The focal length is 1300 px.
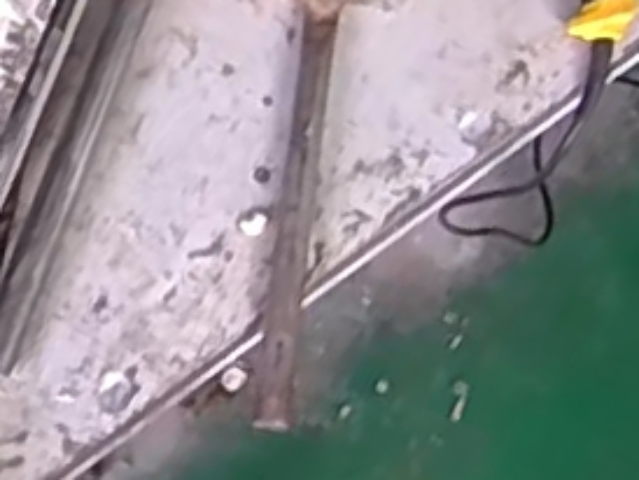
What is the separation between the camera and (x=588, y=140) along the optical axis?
1423 millimetres

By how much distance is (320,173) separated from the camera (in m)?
0.853

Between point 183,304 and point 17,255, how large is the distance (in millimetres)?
109

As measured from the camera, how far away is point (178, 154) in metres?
0.852

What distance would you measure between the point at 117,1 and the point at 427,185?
236 millimetres

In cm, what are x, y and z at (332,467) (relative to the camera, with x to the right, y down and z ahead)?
(1.3, 23.4, 135.3)

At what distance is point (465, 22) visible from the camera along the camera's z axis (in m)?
0.881

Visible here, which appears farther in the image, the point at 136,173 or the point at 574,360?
the point at 574,360

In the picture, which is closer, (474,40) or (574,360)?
(474,40)

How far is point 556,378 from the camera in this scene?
135.5 cm

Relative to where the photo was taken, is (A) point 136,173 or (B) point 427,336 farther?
(B) point 427,336

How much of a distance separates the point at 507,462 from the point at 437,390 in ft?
0.331

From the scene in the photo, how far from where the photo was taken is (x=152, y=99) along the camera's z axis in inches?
33.78

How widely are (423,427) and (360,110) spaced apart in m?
0.572

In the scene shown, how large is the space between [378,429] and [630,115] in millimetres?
430

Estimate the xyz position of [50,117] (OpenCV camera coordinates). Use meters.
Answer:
(-0.174, -0.079, 0.837)

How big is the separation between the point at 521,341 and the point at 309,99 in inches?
23.36

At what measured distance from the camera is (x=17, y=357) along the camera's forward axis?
81.4 centimetres

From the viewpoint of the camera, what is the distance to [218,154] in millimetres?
852

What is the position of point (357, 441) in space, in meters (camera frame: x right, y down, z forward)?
(0.040, 0.208, 1.356)

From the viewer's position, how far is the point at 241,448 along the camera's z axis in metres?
1.338
